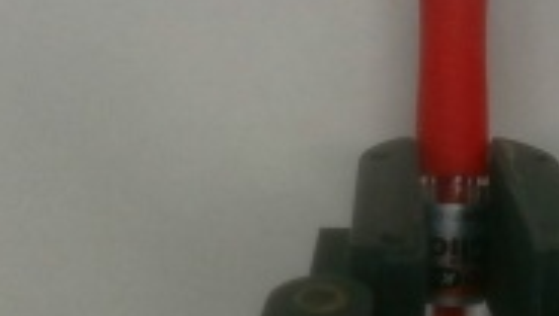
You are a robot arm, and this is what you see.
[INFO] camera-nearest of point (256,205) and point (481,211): Point (481,211).
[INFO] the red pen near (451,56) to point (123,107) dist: 3 in.
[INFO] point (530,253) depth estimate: 3 in.
